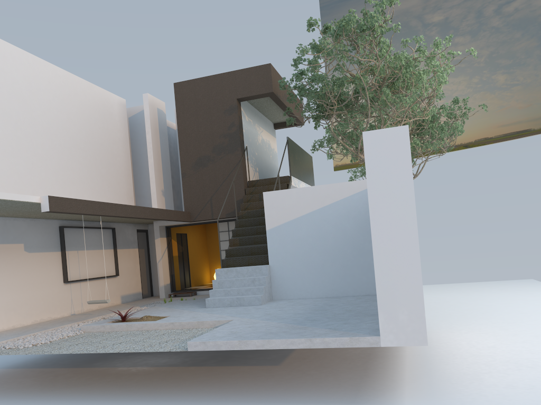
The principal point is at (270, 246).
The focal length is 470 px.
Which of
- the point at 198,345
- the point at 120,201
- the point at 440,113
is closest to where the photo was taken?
the point at 198,345

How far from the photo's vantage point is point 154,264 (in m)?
14.1

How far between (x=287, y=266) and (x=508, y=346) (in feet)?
13.9

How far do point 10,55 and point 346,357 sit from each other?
895 cm

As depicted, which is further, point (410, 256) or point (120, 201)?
point (120, 201)

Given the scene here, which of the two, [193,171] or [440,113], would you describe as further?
[440,113]

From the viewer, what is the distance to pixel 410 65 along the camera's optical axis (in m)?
10.2

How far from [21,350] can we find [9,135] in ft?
15.9

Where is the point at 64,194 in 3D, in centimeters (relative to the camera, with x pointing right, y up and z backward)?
(-475, 119, -1075)

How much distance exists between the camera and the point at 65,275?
10.5 metres

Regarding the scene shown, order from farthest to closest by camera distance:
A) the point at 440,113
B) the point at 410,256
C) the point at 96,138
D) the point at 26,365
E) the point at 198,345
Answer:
the point at 440,113
the point at 96,138
the point at 26,365
the point at 198,345
the point at 410,256

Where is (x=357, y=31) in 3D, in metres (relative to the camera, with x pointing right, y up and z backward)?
(1.66, 4.09, -8.88)

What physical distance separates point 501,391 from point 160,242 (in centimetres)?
988

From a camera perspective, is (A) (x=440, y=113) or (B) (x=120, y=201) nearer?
(B) (x=120, y=201)

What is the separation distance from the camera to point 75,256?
1091 cm

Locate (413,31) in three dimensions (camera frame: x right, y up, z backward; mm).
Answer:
(6643, 9994, -21682)

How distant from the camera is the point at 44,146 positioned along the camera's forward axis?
1027 cm

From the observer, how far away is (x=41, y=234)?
998cm

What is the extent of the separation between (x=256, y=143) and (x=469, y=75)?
12.4 metres

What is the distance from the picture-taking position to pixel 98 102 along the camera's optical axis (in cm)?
1227

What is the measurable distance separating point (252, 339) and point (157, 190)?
28.5ft

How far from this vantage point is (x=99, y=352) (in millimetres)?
6178

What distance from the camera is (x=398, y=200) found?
5.00m
